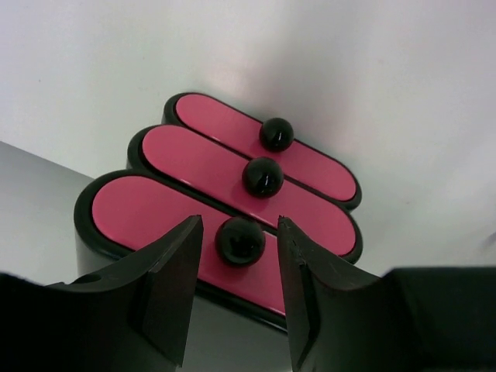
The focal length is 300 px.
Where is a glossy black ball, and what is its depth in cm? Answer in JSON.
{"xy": [240, 238], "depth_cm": 17.4}
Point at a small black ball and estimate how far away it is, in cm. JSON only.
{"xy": [276, 135], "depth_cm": 25.6}
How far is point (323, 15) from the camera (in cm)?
22.4
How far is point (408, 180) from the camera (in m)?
0.30
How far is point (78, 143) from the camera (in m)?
0.39
